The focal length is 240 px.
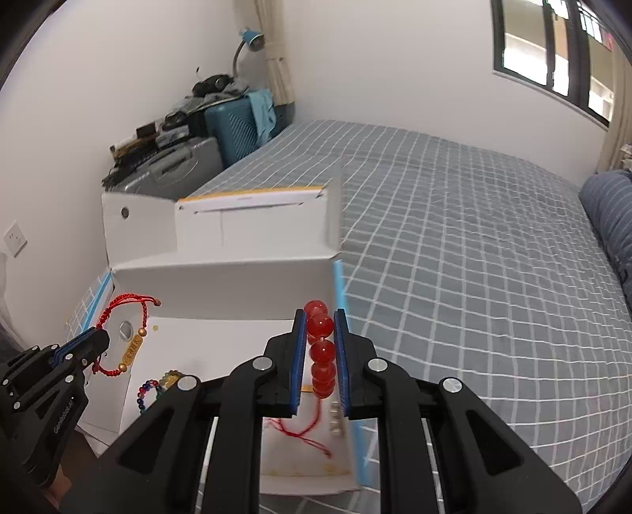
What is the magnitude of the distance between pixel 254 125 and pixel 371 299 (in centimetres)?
92.9

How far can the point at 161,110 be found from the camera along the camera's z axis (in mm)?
723

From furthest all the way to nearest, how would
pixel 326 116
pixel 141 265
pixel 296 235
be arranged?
pixel 326 116, pixel 296 235, pixel 141 265

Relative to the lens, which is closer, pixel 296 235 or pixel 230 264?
pixel 230 264

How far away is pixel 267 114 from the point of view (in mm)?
963

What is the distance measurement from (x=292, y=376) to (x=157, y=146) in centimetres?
97.6

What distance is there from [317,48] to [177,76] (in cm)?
66.8

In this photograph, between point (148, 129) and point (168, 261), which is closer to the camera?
point (168, 261)

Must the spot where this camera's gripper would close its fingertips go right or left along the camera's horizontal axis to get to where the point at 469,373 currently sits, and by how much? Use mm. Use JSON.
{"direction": "right", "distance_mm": 199}

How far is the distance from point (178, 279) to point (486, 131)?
1.21 metres

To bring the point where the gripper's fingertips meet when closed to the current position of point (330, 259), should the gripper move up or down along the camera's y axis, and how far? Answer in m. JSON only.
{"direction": "up", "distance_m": 0.034}

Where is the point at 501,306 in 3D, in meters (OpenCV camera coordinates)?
(0.318, 0.088, 0.343)

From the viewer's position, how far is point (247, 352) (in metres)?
0.31

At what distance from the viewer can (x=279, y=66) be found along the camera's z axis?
2.874ft

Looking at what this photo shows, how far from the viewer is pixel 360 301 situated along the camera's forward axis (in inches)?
14.60

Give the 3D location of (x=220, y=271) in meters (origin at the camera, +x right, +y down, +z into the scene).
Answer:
(-0.123, 0.016, 0.274)

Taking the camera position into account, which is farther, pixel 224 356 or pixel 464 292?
pixel 464 292

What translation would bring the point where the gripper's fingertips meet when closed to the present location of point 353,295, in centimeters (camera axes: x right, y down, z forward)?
(4.7, 2.4, 25.0)

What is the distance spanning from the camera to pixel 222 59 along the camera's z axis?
2.816 ft

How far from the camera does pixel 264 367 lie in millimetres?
71

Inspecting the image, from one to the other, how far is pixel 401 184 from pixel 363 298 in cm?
46.9

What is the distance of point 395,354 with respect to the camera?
29.9cm

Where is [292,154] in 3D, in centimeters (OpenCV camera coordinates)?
(-11.8, -40.7, 90.0)

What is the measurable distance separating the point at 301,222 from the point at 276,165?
0.45 metres

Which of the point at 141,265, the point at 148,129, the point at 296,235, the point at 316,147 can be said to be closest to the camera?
the point at 141,265

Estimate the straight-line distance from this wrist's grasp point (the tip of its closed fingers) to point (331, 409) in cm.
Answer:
18.7

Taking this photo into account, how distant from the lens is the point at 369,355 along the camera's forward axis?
0.08 m
